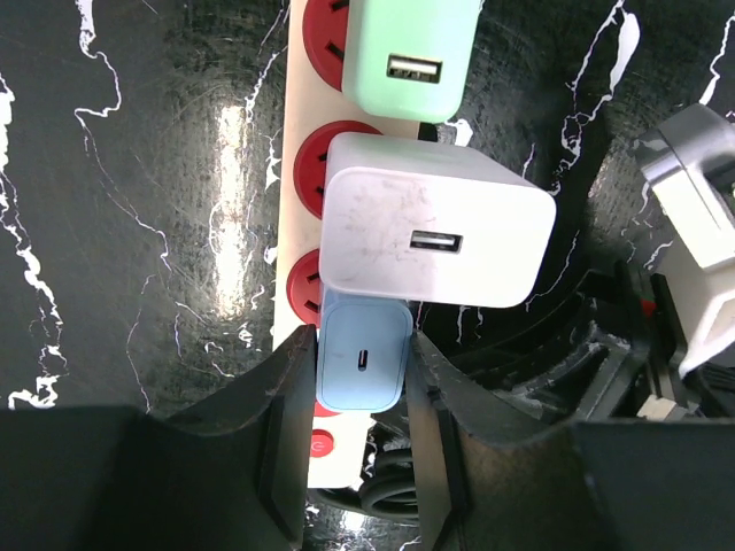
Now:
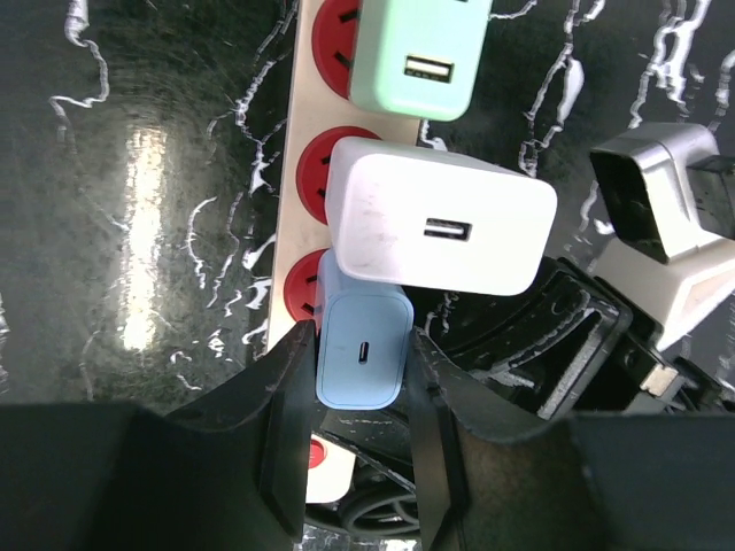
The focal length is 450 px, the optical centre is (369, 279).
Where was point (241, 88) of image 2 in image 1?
[247, 85]
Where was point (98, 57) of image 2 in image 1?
[109, 68]
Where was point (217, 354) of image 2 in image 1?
[247, 344]
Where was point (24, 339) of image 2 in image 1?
[76, 330]
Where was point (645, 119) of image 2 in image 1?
[724, 77]
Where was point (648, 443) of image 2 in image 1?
on the gripper
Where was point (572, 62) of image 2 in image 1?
[624, 16]
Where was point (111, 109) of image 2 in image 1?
[127, 117]
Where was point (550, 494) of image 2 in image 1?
on the gripper
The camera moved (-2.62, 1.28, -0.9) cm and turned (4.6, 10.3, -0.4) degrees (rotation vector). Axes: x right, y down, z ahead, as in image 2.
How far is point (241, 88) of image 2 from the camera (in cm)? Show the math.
Same point in image 1: (247, 85)
Lens distortion: small
Without the rotation = (247, 85) rotated by (-4.6, -10.3, 0.4) degrees = (162, 114)
Shift in x = 162 − 241 = -79 px
Pixels from centre = 162 − 369 = -207 px
Depth = (focal length × move right − pixels from centre × move ahead) / shift = (450 × (-2.62) − (-207) × (-0.9)) / (-79) = (-1179 − 186.3) / (-79) = -1365.3 / (-79) = 17.3 cm
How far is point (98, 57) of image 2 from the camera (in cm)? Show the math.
Same point in image 1: (109, 68)
Lens distortion: small
Without the rotation = (109, 68) rotated by (-4.6, -10.3, 0.4) degrees = (2, 84)
Shift in x = 2 − 98 = -96 px
Pixels from centre = 2 − 369 = -367 px
Depth = (focal length × move right − pixels from centre × move ahead) / shift = (450 × (-2.62) − (-367) × (-0.9)) / (-96) = (-1179 − 330.3) / (-96) = -1509.3 / (-96) = 15.7 cm
